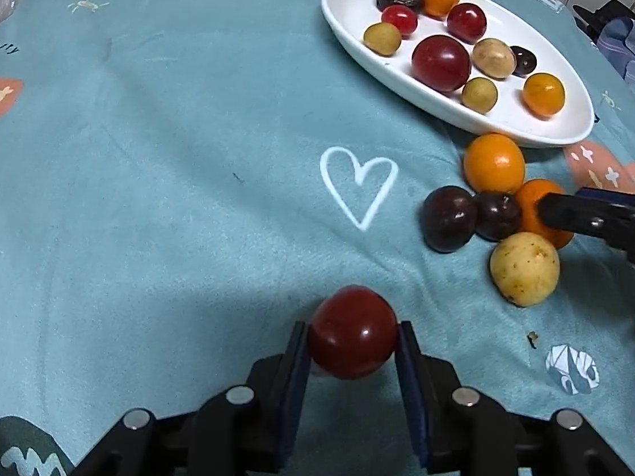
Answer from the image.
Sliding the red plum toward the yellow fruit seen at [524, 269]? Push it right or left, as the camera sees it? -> right
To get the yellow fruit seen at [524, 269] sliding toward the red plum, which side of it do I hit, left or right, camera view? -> right
